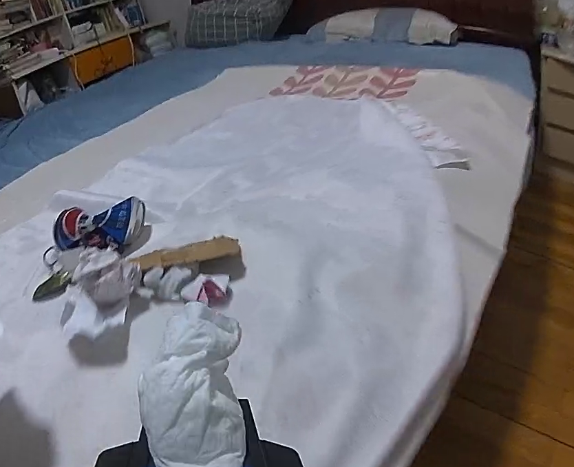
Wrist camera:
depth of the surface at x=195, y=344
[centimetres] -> 10.5 cm
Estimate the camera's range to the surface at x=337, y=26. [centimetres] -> 166.4 cm
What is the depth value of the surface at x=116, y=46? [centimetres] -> 217.8 cm
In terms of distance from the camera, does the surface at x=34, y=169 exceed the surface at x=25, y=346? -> yes
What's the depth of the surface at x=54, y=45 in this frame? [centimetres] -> 207.2 cm
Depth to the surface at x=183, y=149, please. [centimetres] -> 70.9 cm
